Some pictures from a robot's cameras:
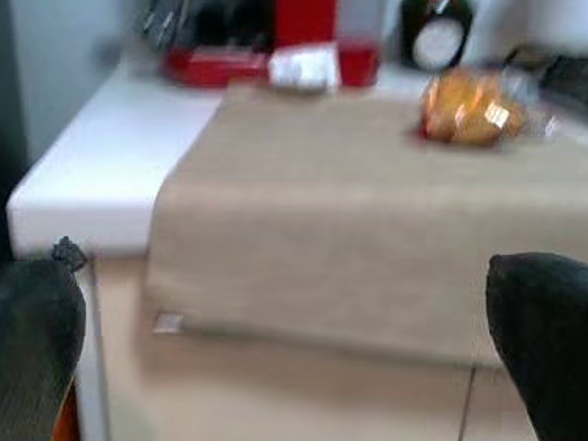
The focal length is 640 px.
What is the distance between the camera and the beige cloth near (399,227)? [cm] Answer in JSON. {"value_cm": 42.2}
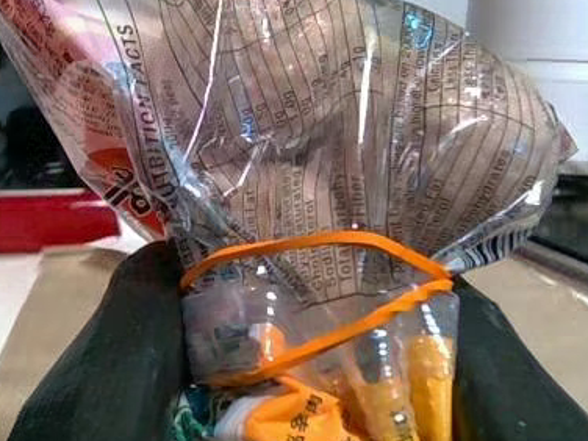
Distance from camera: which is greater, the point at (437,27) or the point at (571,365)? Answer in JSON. {"value": "point at (571,365)"}
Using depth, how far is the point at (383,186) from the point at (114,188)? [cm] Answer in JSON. {"value_cm": 3.6}
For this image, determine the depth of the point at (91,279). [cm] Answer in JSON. {"value_cm": 35.5}
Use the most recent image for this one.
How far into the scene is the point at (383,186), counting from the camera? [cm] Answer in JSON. {"value_cm": 8.3}
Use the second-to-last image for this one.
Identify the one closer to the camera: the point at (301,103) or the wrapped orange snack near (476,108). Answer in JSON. {"value": "wrapped orange snack near (476,108)"}
